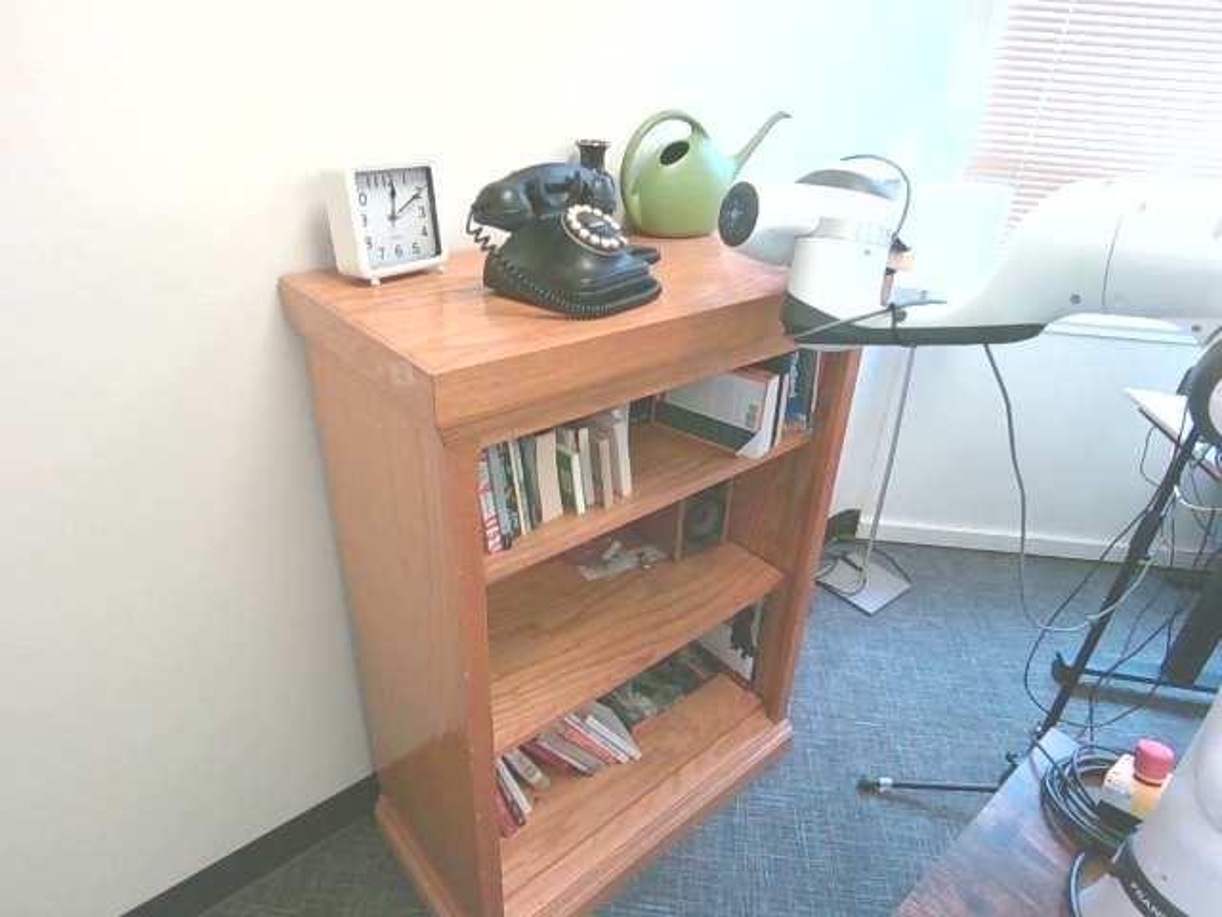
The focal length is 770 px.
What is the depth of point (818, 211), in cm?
76.8
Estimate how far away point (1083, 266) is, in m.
0.616
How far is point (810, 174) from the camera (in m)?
0.795
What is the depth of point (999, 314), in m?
0.675
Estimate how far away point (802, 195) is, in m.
0.774
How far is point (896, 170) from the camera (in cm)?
89.7
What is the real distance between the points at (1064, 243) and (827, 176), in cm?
23.9
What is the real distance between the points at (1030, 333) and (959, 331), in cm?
5.7
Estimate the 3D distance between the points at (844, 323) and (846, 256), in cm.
6.5
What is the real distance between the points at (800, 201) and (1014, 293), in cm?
22.5
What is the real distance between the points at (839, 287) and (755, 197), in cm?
12.7
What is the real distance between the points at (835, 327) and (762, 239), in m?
0.121
